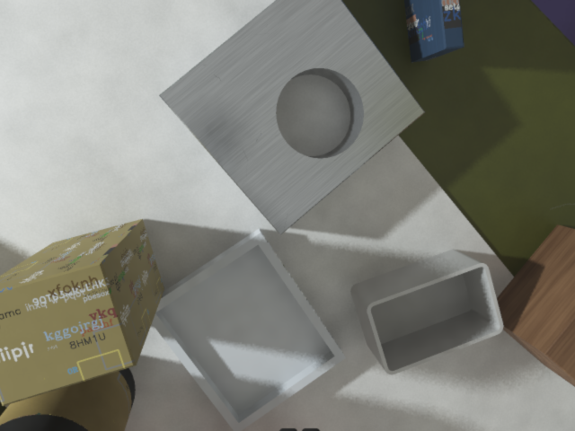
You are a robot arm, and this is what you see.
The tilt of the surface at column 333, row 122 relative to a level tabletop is 0°.
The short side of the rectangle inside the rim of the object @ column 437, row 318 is 3.8 cm.
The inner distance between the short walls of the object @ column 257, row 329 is 7.7 cm.
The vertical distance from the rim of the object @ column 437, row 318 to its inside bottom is 3.6 cm.
